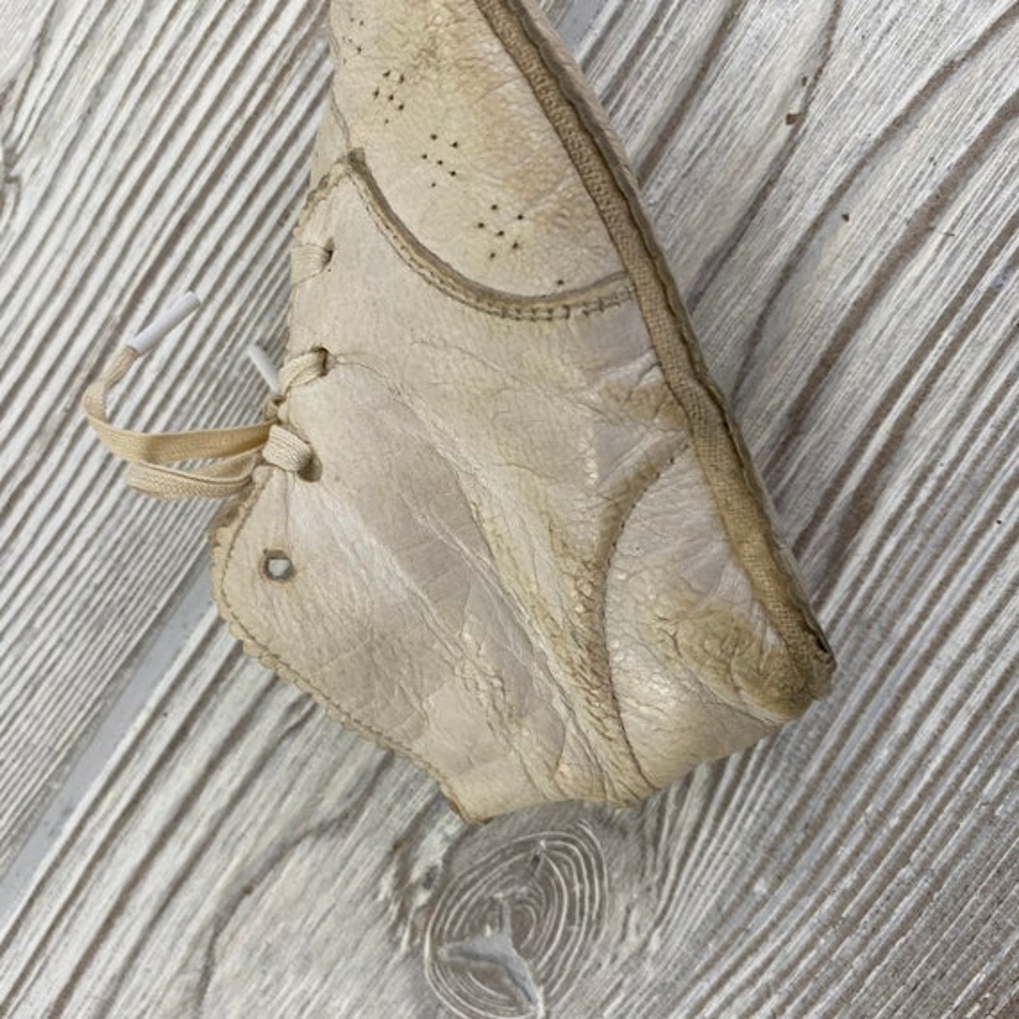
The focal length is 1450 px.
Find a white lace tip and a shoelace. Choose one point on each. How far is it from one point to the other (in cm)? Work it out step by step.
White lace tip: at (165, 322), depth ≈ 23.1 cm
Shoelace: at (204, 442), depth ≈ 22.7 cm
Gap in the image plane ≈ 2.0 cm
Depth gap = 23.1 - 22.7 = 0.4 cm
Distance = √(gap in the image plane² + depth gap²) = √(2.0² + 0.4²) = 2.0 cm
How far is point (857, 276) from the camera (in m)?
0.24
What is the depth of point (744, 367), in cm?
24.2
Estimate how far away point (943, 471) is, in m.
0.24
